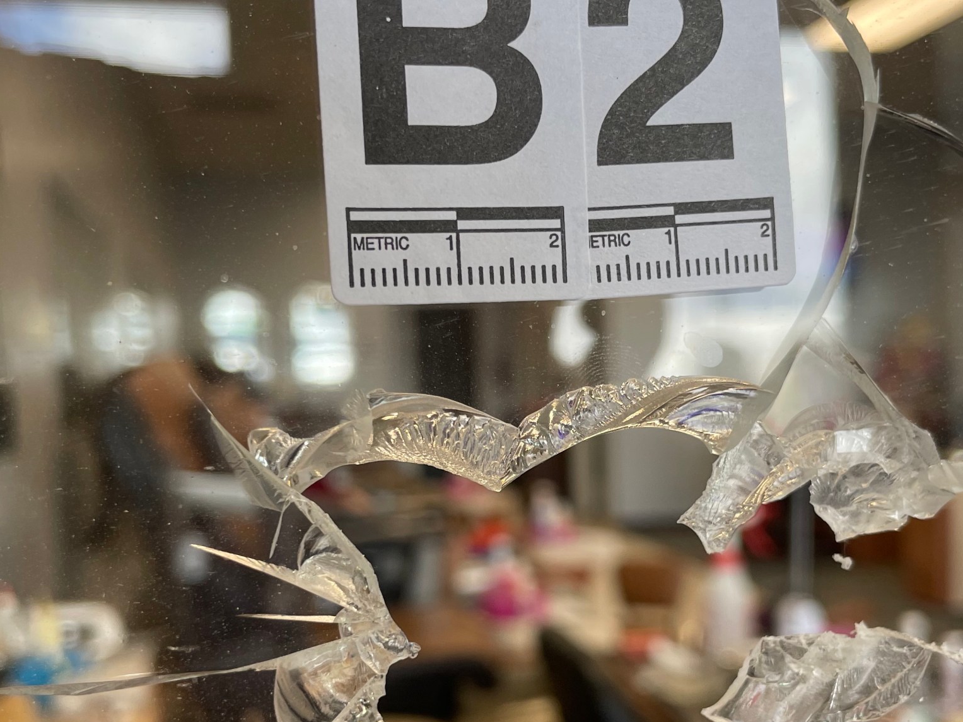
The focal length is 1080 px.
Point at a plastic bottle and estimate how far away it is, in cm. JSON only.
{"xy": [729, 610], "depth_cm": 178.6}
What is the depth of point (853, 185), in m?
0.723
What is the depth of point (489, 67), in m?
0.662
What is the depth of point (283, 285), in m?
0.668
